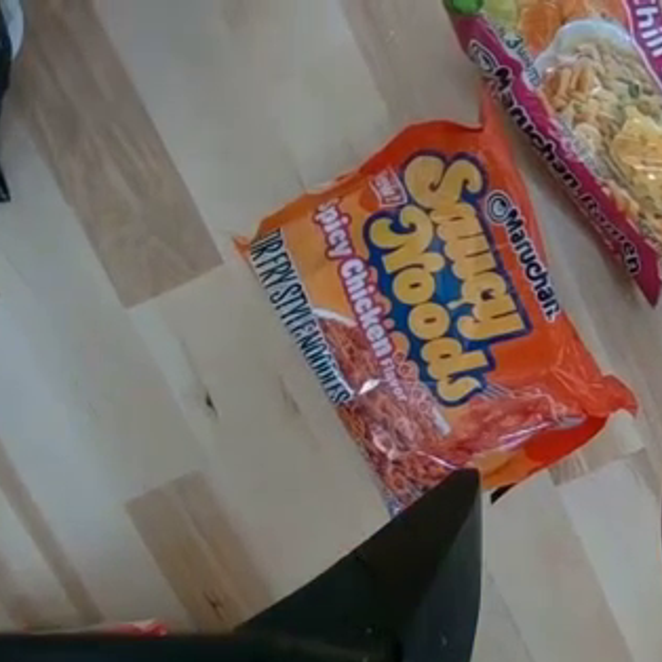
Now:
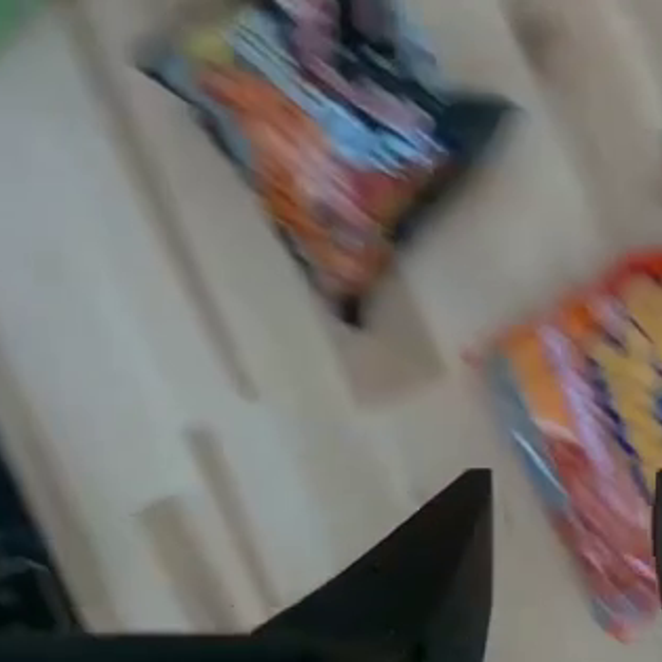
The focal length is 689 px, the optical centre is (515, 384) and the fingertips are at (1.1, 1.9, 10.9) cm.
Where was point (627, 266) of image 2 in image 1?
[409, 138]
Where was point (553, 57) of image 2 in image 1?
out of view
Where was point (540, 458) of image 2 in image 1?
[319, 346]
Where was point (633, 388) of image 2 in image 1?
[412, 268]
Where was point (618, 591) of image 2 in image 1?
[412, 486]
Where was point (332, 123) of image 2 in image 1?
out of view
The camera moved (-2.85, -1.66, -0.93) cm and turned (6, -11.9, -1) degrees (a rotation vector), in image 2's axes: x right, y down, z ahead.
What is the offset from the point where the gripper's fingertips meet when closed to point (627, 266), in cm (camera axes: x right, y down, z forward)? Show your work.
Same point in image 1: (409, 138)
Lens distortion: small
Corrected for the turn = (409, 138) rotated by (-6, 11.9, 1) degrees = (558, 218)
Shift in x = 558 − 627 = -69 px
Pixels from centre = 558 − 515 = 43 px
Depth = (focal length × move right − pixels from centre × move ahead) ÷ shift = (689 × (-2.85) − 43 × (-0.93)) ÷ (-69) = (-1963.65 − (-39.99)) ÷ (-69) = -1923.66 ÷ (-69) = 27.9 cm
Right of the camera = (x − centre x) × depth ÷ focal length = (627 − 515) × 27.9 ÷ 689 = 4.5 cm
Down from the camera = (y − centre y) × depth ÷ focal length = (266 − 384) × 27.9 ÷ 689 = -4.8 cm
From the fingertips = (right, down, depth) − fingertips = (4.5, -4.8, 27.9) − (1.1, 1.9, 10.9) = (3.4, -6.7, 17.0) cm
Between the fingers? no
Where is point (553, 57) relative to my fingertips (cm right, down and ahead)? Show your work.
Same point in image 1: out of view, so can't triangulate
Estimated depth ≈ 29.5 cm
Right of the camera = (x − centre x) × depth ÷ focal length = (553 − 515) × 29.5 ÷ 689 = 1.6 cm
Down from the camera = (y − centre y) × depth ÷ focal length = (57 − 384) × 29.5 ÷ 689 = -14.0 cm
From the fingertips = (right, down, depth) − fingertips = (1.6, -14.0, 29.5) − (1.1, 1.9, 10.9) = (0.5, -15.9, 18.6) cm
Between the fingers? no
